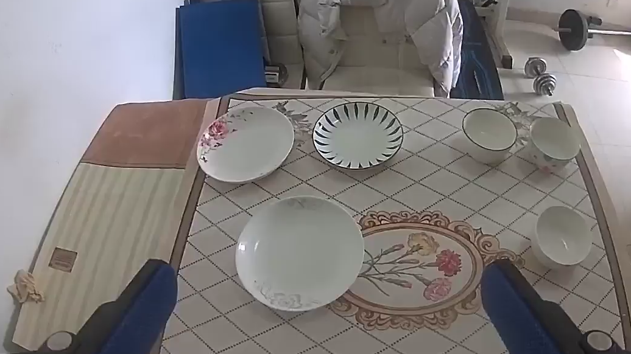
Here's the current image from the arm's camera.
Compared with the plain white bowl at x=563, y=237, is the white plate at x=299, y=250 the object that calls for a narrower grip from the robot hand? no
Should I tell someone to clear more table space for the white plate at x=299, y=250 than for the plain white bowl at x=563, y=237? yes
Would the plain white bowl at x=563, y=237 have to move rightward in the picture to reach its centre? no
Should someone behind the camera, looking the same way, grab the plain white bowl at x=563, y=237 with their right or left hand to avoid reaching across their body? right
